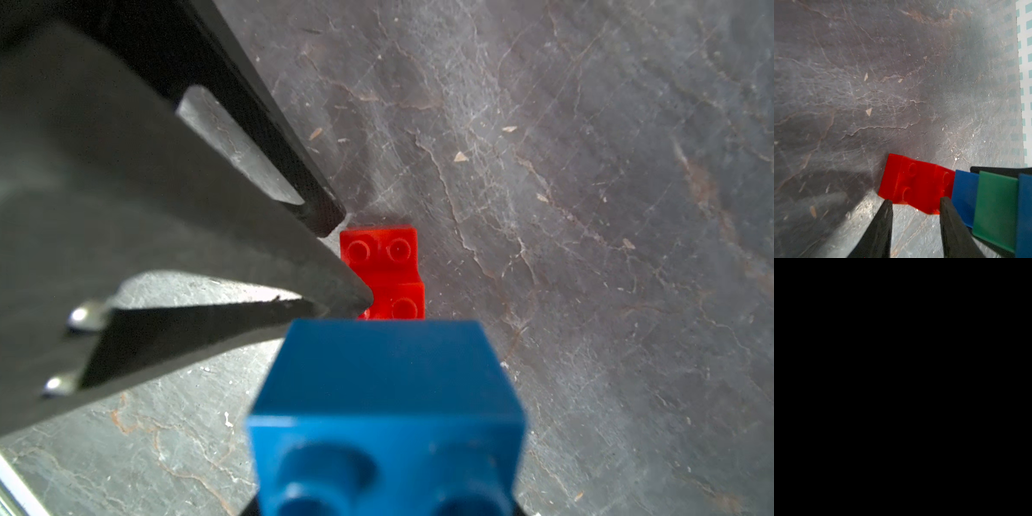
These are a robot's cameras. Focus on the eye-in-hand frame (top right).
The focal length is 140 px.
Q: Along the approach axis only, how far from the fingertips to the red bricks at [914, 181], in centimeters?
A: 1.8 cm
